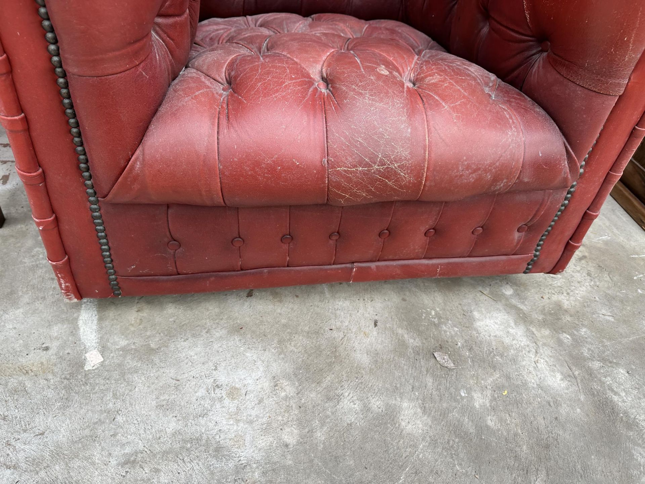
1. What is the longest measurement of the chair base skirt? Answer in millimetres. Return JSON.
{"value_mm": 566}
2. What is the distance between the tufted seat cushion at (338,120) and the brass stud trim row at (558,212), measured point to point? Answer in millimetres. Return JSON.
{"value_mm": 350}
